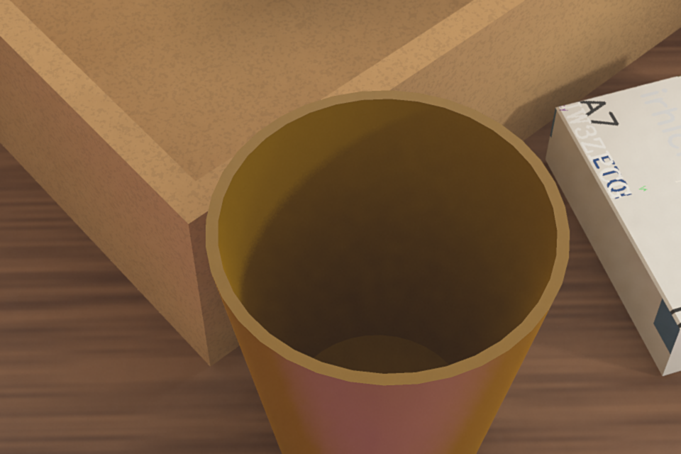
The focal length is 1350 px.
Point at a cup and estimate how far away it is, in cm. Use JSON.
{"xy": [385, 270], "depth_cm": 40.1}
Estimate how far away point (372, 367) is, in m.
0.416
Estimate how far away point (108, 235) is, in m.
0.429
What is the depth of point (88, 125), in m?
0.382
